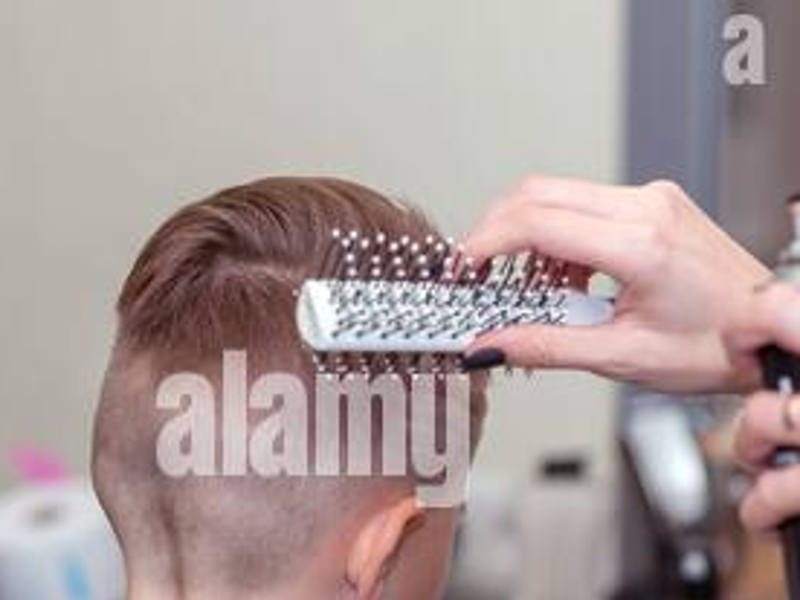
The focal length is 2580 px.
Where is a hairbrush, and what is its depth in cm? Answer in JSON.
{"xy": [427, 302], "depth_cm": 115.4}
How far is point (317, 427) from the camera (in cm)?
122.4
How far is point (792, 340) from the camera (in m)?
1.059
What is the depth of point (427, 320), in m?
1.145
